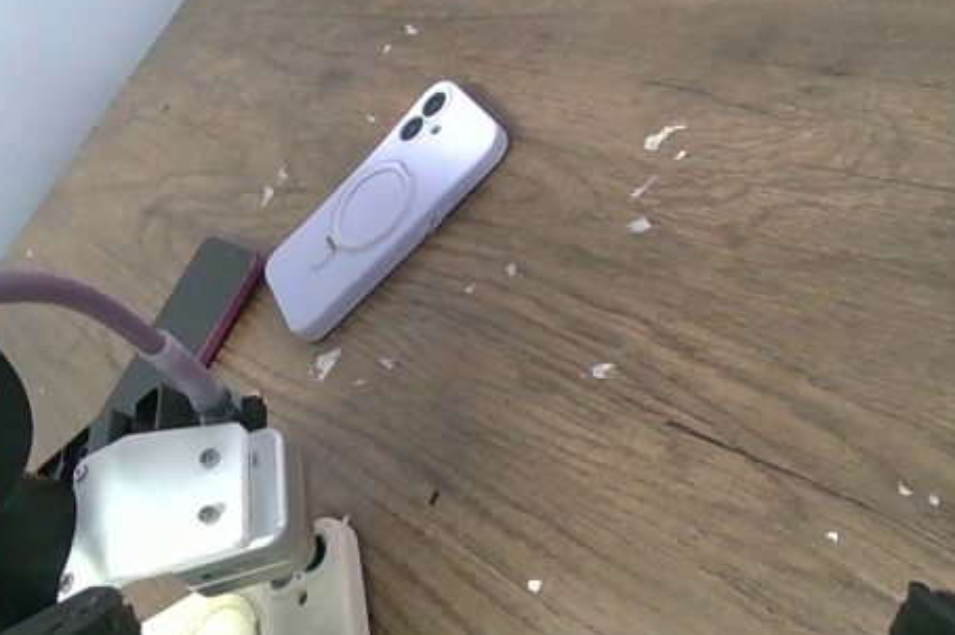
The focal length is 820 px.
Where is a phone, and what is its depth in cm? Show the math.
Pixel: (446, 144)
Edge pixels: (284, 314), (480, 108)
Apparent size = sqrt((480 - 284)**2 + (314 - 108)**2) = 284 px
Actual size ~ 14.9 cm
Depth = focal length * actual size / apparent size = 820 * 14.9 / 284 = 43.0 cm
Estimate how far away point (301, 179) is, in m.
0.513
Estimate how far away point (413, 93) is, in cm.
48.6
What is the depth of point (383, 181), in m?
0.439
